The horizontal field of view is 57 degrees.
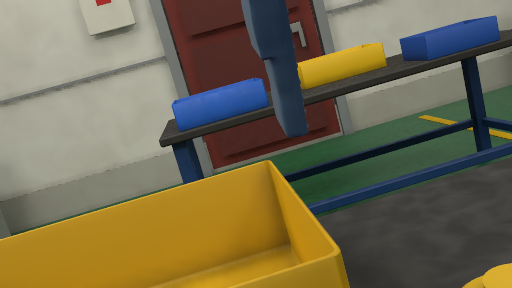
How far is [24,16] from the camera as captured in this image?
4.190m

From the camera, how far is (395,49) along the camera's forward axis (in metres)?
4.671

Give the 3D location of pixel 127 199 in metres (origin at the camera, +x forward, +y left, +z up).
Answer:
(4.518, 1.241, -0.536)

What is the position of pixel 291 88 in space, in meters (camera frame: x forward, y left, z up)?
(0.221, -0.017, 0.026)

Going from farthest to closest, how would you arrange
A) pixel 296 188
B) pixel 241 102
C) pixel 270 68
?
pixel 296 188, pixel 241 102, pixel 270 68

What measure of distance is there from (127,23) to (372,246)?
13.286 ft

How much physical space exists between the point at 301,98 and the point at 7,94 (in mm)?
4680

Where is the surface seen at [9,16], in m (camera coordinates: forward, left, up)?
(4.174, 2.200, 1.138)

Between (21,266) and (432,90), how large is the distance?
15.368ft

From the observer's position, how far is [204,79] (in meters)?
4.354

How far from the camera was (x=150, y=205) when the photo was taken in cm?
61.4

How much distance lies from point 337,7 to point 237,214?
4.226 metres

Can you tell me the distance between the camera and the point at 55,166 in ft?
14.572

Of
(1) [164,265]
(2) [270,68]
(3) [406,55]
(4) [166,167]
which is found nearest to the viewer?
(2) [270,68]

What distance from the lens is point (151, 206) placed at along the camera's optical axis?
615mm

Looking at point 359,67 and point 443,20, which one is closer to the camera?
point 359,67

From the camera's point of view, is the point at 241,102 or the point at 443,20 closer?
the point at 241,102

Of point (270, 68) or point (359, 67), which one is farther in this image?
point (359, 67)

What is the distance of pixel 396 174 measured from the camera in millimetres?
3154

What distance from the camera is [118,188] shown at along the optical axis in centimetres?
450.1

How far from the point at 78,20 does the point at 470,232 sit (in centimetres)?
431.9

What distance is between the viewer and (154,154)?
454.1cm

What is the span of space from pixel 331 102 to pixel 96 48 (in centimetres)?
228.5
